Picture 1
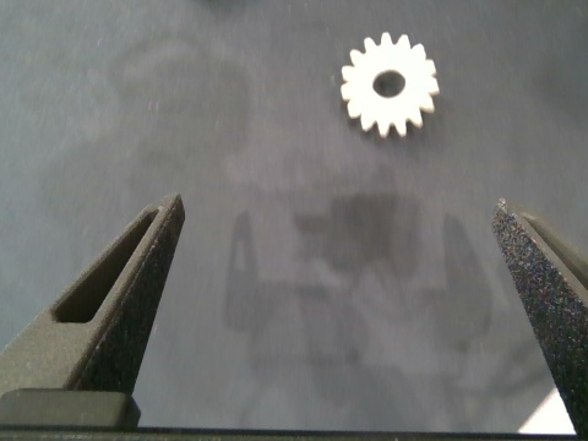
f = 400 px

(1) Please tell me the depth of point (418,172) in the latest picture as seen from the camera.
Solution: Depth: 197 millimeters.
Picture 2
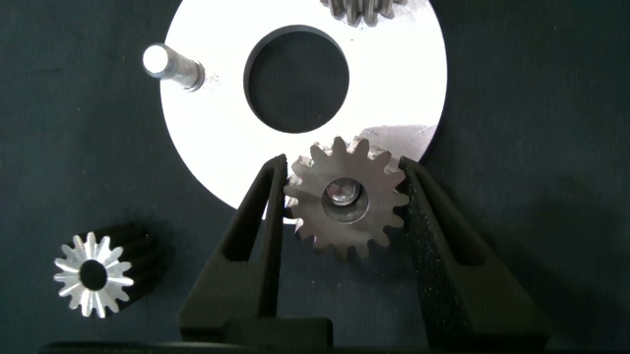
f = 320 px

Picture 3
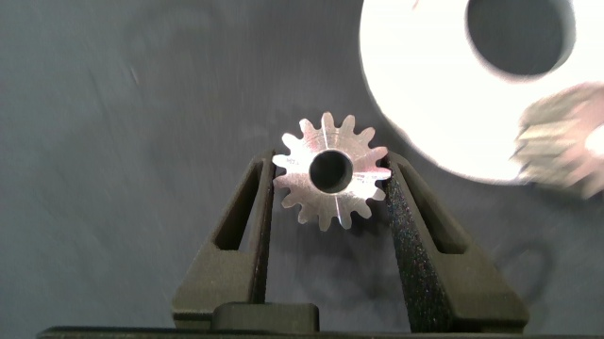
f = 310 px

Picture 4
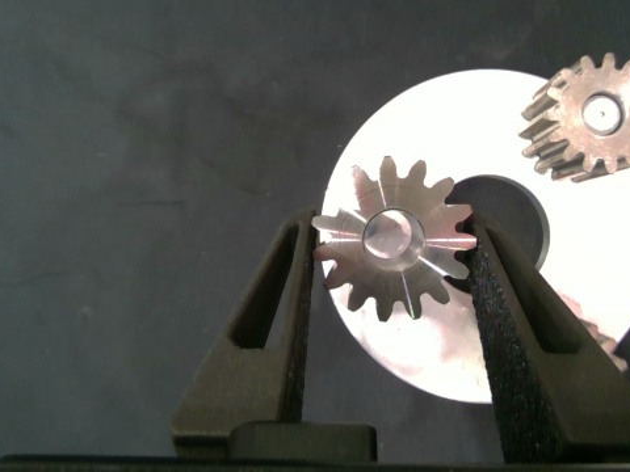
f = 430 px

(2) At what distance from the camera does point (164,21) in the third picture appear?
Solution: Depth: 144 millimeters.
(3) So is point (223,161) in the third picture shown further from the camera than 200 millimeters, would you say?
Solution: No
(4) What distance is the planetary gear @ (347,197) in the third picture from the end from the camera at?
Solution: Depth: 119 millimeters.
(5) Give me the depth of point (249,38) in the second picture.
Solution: Depth: 153 millimeters.
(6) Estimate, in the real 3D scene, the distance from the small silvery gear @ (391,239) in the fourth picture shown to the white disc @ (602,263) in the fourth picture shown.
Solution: Somewhere around 114 millimeters.
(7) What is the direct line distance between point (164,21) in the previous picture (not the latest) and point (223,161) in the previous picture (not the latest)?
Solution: 72 millimeters or so.
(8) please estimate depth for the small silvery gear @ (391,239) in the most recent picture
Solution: The depth is 107 millimeters.
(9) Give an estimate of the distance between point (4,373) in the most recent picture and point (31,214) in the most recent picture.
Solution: 72 millimeters
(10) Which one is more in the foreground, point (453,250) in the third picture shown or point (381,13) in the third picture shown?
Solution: I'd say point (453,250) in the third picture shown.
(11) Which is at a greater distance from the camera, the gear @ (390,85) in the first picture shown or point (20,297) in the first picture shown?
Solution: Point (20,297) in the first picture shown is further.
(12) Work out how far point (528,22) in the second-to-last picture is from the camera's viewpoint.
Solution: Its depth is about 139 millimeters.
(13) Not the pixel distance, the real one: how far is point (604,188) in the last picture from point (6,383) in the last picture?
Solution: roughly 273 millimeters
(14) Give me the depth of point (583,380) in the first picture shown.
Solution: Looks like 81 millimeters.
